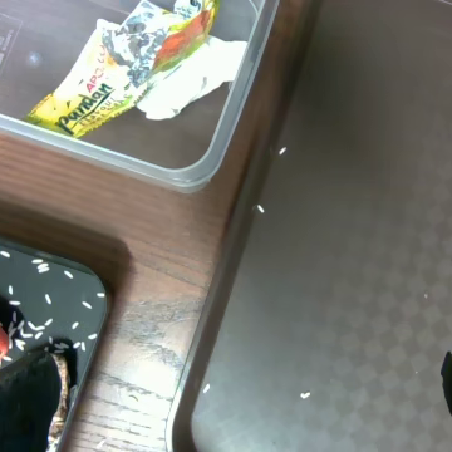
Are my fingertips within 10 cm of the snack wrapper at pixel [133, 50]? No.
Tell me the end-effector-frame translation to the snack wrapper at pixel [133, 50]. Left by 7.5 cm, up by 5.9 cm, forward by 20.8 cm.
